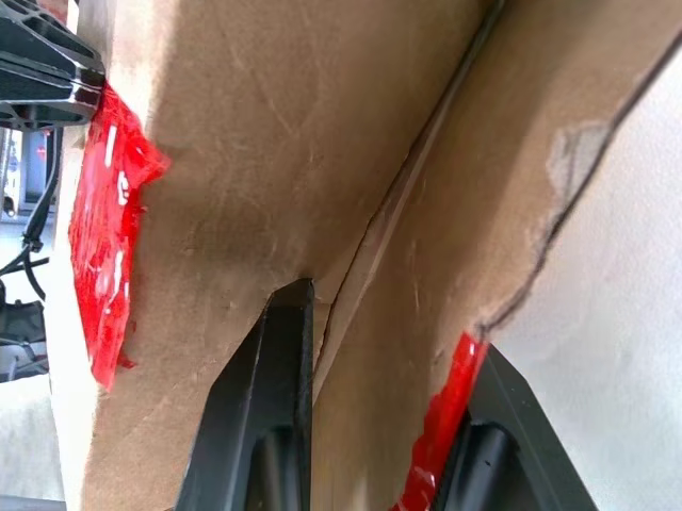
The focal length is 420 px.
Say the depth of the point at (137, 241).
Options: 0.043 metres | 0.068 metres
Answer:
0.068 metres
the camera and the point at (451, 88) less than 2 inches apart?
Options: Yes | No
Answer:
No
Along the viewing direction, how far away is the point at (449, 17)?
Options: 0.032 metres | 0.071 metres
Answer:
0.071 metres
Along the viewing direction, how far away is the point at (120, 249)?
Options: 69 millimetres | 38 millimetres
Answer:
69 millimetres
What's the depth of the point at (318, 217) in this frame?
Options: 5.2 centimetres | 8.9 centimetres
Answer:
8.9 centimetres
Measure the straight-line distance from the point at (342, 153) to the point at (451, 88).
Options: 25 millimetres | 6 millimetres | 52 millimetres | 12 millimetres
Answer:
25 millimetres
